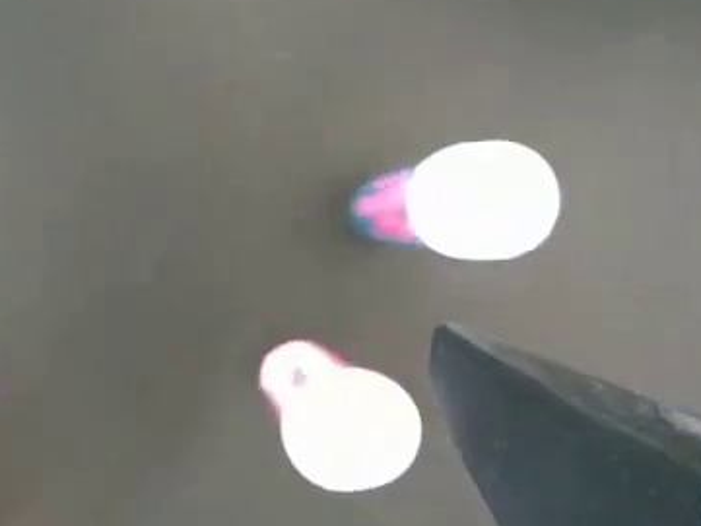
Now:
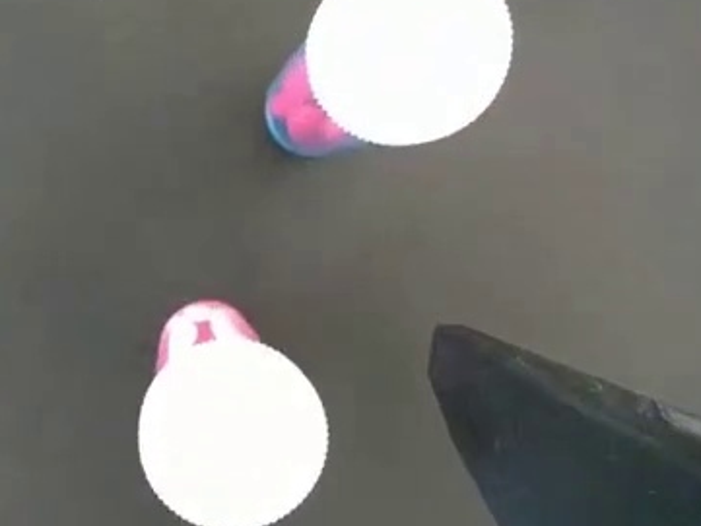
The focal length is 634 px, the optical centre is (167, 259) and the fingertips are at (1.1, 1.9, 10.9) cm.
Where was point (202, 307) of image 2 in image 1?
[293, 348]
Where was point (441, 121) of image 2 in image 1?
[497, 248]
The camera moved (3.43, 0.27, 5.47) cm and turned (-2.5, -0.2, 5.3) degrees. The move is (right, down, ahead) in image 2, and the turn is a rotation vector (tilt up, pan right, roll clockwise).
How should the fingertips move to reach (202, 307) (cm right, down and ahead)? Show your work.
In image 1: (293, 348)
Lens distortion: small
Without the rotation = (293, 348) rotated by (2.5, 0.2, -5.3) degrees = (301, 308)
Parallax in x = 301 - 202 = 99 px
Pixels from centre = 301 - 167 = 134 px
Depth = (focal length × move right - pixels from centre × move ahead) / parallax = (634 × 3.43 - 134 × 5.47) / 99 = (2174.62 - 732.98) / 99 = 1441.64 / 99 = 14.6 cm
Right of the camera = (x - centre x) × depth / focal length = (202 - 167) × 14.6 / 634 = 0.8 cm
Down from the camera = (y - centre y) × depth / focal length = (307 - 259) × 14.6 / 634 = 1.1 cm
Offset = (right, down, depth) - fingertips = (0.8, 1.1, 14.6) - (1.1, 1.9, 10.9) = (-0.3, -0.8, 3.7) cm
Between the fingers? no
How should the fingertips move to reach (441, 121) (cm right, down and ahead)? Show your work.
In image 1: (497, 248)
Lens distortion: small
Without the rotation = (497, 248) rotated by (2.5, 0.2, -5.3) degrees = (497, 190)
Parallax in y = 190 - 121 = 69 px
Pixels from centre = 190 - 259 = -69 px
Depth = (focal length × move down - pixels from centre × move ahead) / parallax = (634 × 0.27 - (-69) × 5.47) / 69 = (171.18 - (-377.43)) / 69 = 548.61 / 69 = 8.0 cm
Right of the camera = (x - centre x) × depth / focal length = (441 - 167) × 8.0 / 634 = 3.5 cm
Down from the camera = (y - centre y) × depth / focal length = (121 - 259) × 8.0 / 634 = -1.7 cm
Offset = (right, down, depth) - fingertips = (3.5, -1.7, 8.0) - (1.1, 1.9, 10.9) = (2.4, -3.6, -2.9) cm
Between the fingers? no
